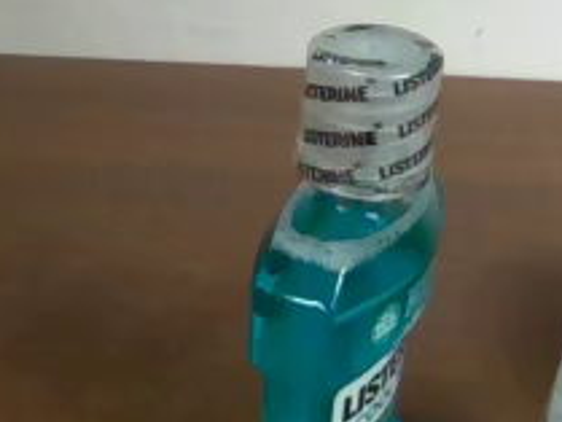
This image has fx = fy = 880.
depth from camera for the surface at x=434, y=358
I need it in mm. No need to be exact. Approx. 373mm.
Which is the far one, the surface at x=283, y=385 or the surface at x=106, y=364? The surface at x=106, y=364.
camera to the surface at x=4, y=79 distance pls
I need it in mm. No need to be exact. Approx. 584mm.
